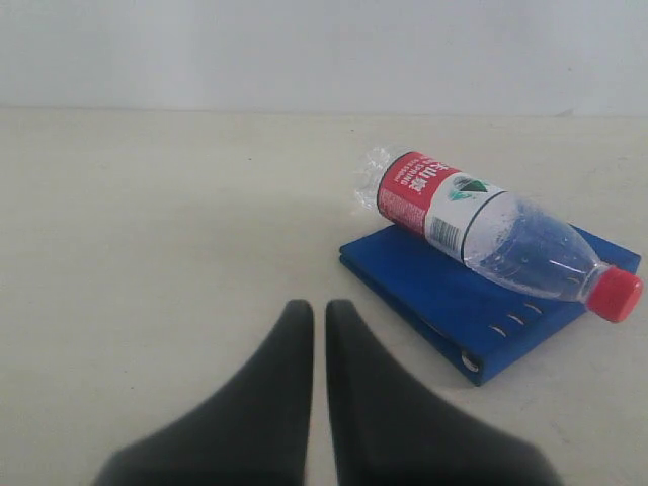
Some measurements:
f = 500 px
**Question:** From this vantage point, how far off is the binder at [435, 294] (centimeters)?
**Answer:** I'd estimate 35.1 cm.

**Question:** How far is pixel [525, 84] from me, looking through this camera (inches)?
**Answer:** I'd estimate 26.5 in.

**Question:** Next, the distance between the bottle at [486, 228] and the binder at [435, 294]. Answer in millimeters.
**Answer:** Straight line: 72 mm.

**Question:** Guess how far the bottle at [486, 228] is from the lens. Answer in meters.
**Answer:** Roughly 0.299 m from the viewpoint.

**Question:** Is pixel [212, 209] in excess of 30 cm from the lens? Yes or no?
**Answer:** Yes

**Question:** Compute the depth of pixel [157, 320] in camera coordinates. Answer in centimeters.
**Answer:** Roughly 36.3 cm.

